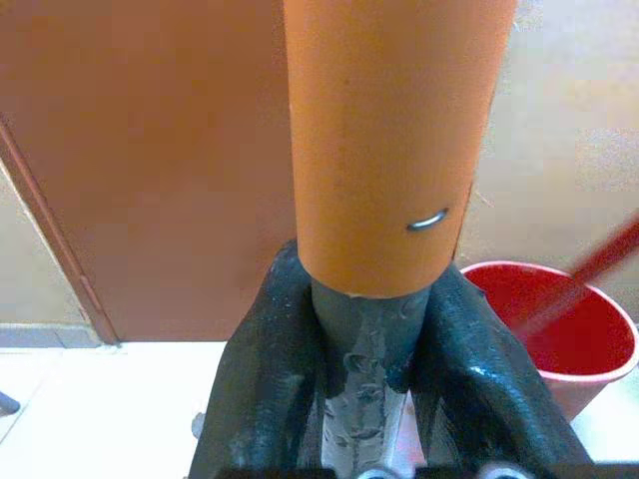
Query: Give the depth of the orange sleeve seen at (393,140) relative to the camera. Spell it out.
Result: six centimetres
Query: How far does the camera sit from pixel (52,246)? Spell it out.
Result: eighty-four centimetres
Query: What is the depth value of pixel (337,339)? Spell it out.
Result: seven centimetres
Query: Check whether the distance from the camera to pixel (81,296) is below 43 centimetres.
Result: no
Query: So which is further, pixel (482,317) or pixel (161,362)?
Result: pixel (161,362)
